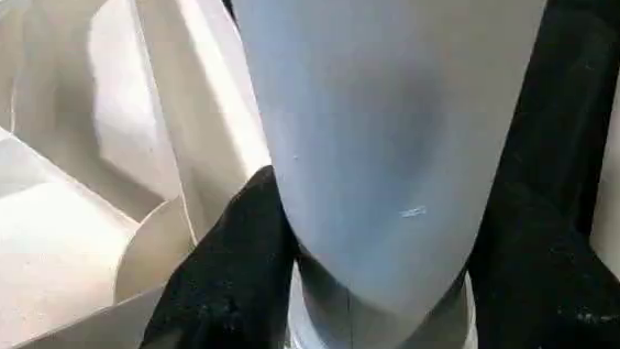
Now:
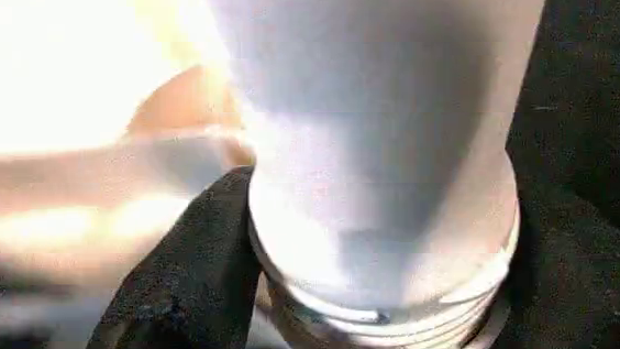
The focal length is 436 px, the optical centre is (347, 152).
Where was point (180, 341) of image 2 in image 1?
on the gripper
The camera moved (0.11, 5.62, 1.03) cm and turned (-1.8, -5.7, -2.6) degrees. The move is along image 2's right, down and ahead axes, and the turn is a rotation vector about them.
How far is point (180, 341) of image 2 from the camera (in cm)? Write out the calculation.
In image 1: it moves with the camera, so can't triangulate
Depth by eye: about 6.1 cm
